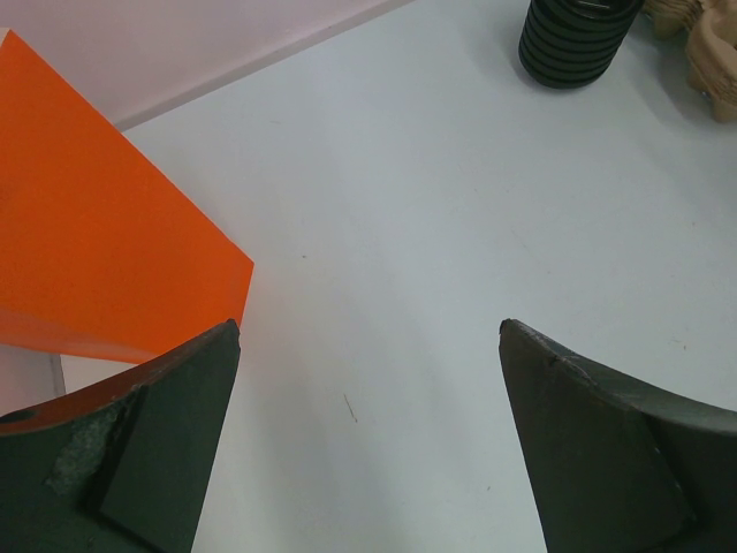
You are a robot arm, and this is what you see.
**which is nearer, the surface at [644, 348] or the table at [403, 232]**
The surface at [644, 348].

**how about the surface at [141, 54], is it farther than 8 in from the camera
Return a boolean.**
True

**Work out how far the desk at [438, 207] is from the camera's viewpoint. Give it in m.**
Around 0.423 m.

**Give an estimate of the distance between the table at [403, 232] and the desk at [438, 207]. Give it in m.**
Around 0.040 m.

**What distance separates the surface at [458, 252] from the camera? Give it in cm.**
Around 40.6 cm.

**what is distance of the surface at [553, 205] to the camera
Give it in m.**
Around 0.407 m.

